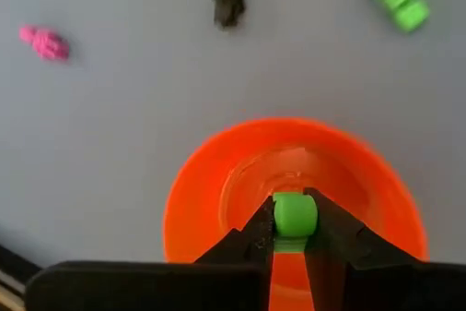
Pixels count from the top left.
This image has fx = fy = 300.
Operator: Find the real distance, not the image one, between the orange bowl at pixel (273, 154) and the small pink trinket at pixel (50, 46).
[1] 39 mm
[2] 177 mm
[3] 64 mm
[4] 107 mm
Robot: [2]
